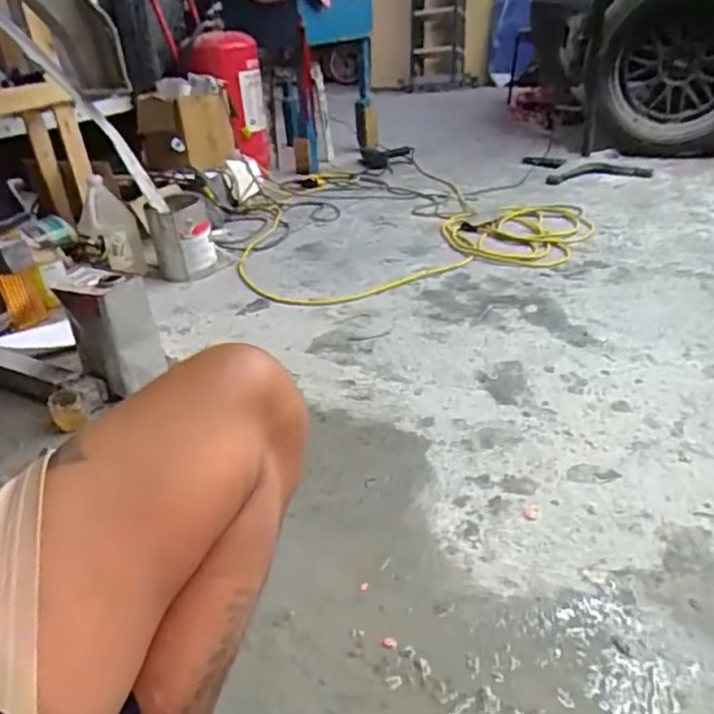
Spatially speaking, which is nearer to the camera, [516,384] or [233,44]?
[516,384]

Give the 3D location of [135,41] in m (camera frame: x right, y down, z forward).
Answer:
(-0.852, -1.215, 2.390)

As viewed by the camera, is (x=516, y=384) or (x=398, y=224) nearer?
(x=516, y=384)

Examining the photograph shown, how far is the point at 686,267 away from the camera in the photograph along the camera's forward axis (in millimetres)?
1590

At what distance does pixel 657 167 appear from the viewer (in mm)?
2330

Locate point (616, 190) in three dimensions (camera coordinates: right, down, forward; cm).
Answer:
(93.6, -60.1, 224.7)

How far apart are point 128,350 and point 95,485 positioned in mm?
804

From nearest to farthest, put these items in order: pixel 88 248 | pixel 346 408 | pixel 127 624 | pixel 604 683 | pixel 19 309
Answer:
pixel 127 624
pixel 604 683
pixel 346 408
pixel 19 309
pixel 88 248

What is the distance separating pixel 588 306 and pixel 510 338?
0.749 ft

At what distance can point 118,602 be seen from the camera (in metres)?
0.396

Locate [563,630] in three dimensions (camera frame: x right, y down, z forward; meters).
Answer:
(0.238, 0.314, 0.713)

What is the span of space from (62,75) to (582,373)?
147.9cm

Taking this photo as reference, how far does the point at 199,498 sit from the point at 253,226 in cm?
178.3

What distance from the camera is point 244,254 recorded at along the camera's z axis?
71.67 inches

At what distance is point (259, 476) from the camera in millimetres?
440

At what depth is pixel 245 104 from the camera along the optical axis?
2593 mm

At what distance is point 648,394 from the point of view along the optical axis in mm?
1111

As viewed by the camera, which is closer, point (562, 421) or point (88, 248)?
point (562, 421)

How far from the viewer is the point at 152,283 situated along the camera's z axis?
5.465 feet

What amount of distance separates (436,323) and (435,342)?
0.096m

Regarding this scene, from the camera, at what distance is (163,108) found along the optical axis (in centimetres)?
230.6

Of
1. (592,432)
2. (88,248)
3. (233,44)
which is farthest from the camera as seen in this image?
(233,44)

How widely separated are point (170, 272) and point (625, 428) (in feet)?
4.104
